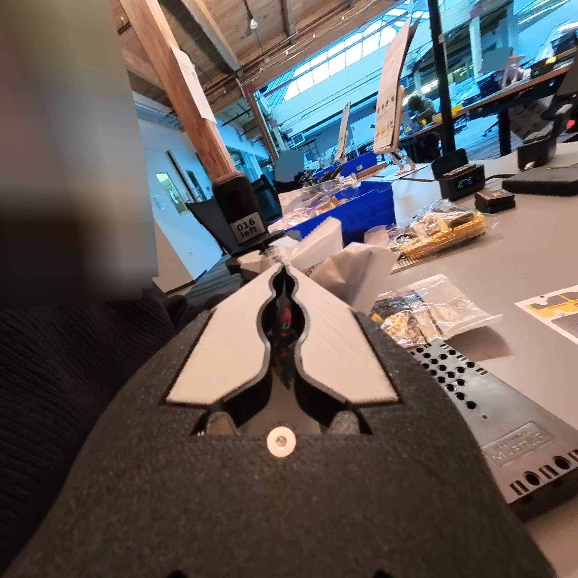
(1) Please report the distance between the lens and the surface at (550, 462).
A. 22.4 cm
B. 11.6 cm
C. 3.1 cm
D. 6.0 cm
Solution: B
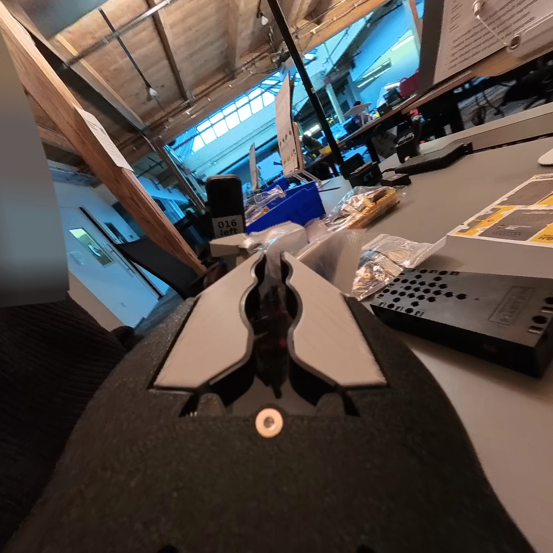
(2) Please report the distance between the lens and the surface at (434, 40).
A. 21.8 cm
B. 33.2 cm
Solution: B
